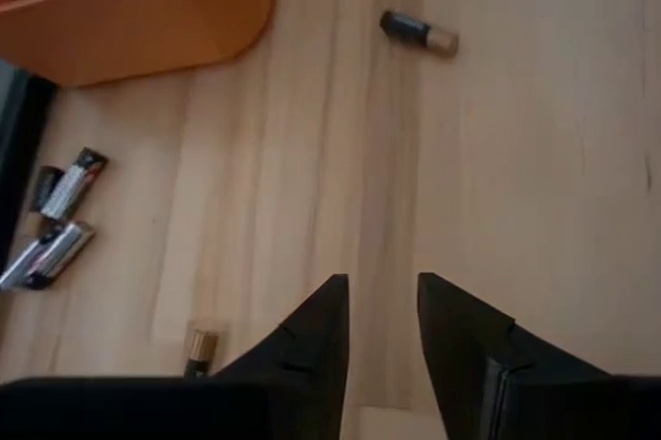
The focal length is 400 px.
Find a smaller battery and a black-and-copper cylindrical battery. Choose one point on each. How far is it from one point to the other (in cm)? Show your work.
Smaller battery: at (67, 243), depth ≈ 23.8 cm
Black-and-copper cylindrical battery: at (403, 26), depth ≈ 20.0 cm
Gap in the image plane ≈ 22.7 cm
Depth gap = 23.8 − 20.0 = 3.8 cm
Distance = √(gap in the image plane² + depth gap²) = √(22.7² + 3.8²) = 23.0 cm
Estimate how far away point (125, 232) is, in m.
0.237
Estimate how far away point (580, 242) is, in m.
0.157
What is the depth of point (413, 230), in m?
0.181
